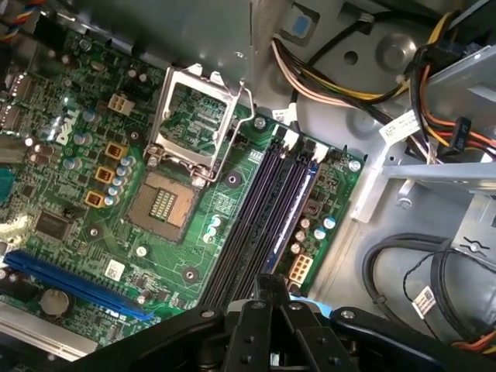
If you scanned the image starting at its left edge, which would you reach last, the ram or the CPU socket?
The ram.

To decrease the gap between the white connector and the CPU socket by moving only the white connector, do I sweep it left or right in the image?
Left.

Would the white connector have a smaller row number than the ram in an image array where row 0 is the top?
No.

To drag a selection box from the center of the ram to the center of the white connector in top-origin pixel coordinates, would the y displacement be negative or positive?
Positive.

